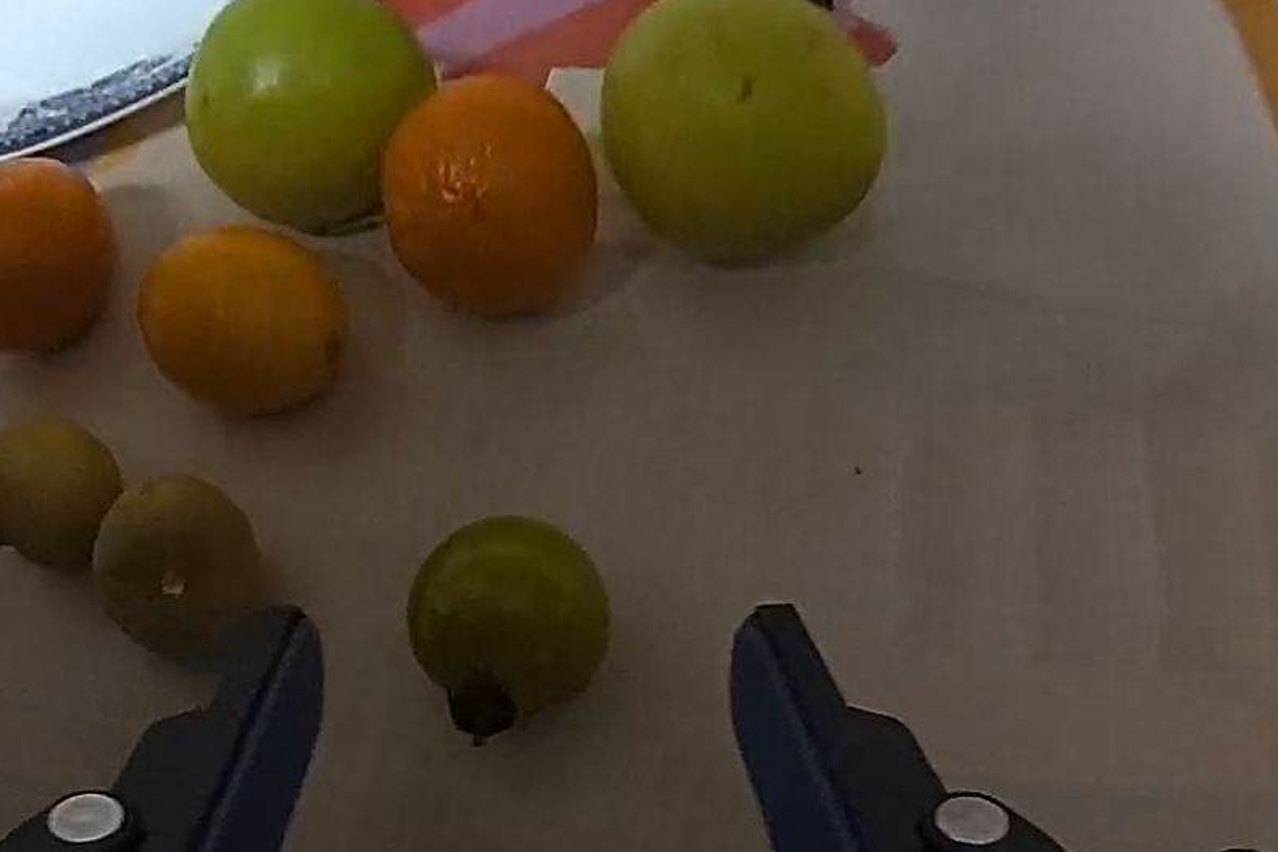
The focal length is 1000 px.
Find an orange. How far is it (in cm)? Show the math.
Location: (489, 186)
Endpoints: (489, 75), (489, 317)
Size in pixels = 317 − 75 = 242 px
Physical size ≈ 4.1 cm
Depth = focal length × physical size ÷ size in pixels = 1000 × 4.1 ÷ 242 = 16.9 cm
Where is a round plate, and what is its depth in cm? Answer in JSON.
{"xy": [49, 4], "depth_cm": 27.2}
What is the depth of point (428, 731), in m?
0.142
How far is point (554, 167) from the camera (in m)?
0.159
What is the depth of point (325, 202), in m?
0.182
